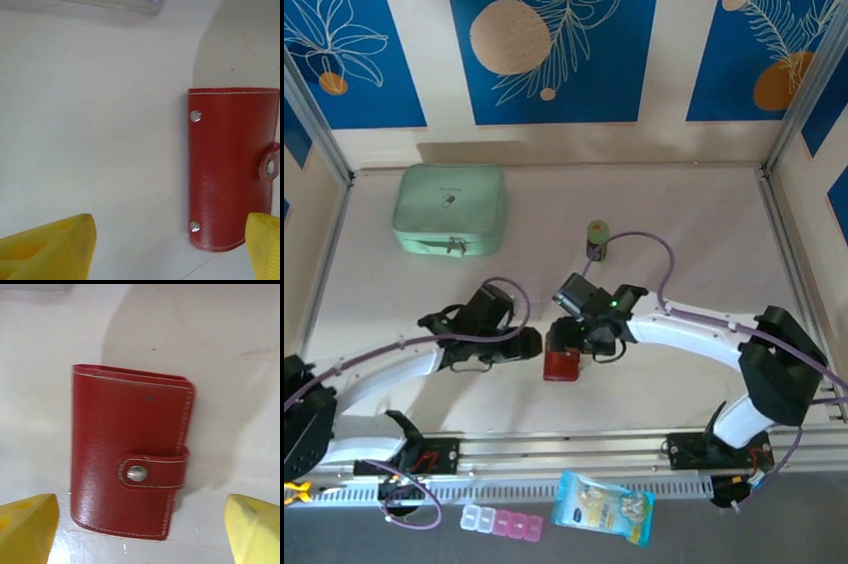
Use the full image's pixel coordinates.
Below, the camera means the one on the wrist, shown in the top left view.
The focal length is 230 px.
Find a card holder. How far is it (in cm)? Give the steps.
Position in the image: (233, 169)
Edges: (234, 87), (235, 248)
Size in pixels = sqrt((235 - 234)^2 + (248 - 87)^2) = 161 px
True size: about 10.4 cm
Depth = focal length * true size / size in pixels = 230 * 10.4 / 161 = 14.9 cm
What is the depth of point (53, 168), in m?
0.12
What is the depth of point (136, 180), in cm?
14.1
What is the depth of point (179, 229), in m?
0.16
